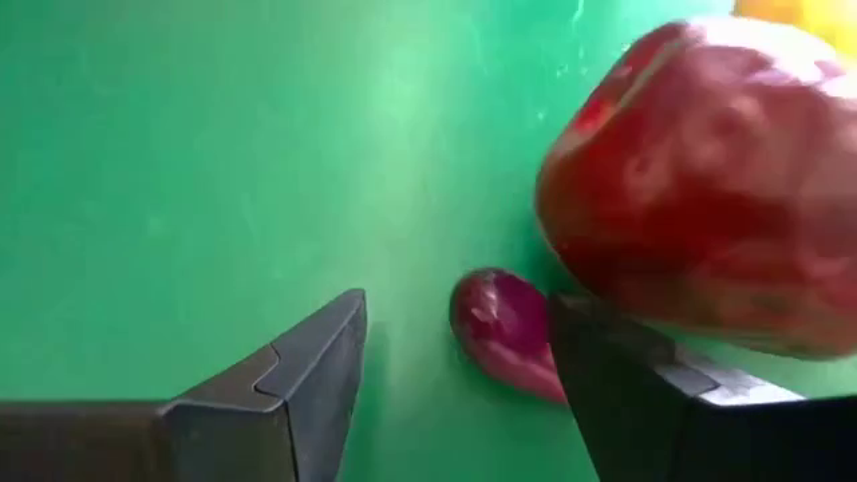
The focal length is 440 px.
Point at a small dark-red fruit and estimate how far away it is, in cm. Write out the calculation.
Position in the image: (502, 332)
Edge pixels: (489, 268), (513, 385)
Span in the image = √((513 - 489)² + (385 - 268)²) = 119 px
Physical span ≈ 3.4 cm
Depth = focal length · physical span / span in the image = 440 · 3.4 / 119 = 12.6 cm
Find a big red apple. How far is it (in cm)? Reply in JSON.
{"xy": [709, 188], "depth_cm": 8.0}
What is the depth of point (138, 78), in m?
0.159
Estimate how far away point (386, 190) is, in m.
0.146
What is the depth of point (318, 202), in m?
0.143
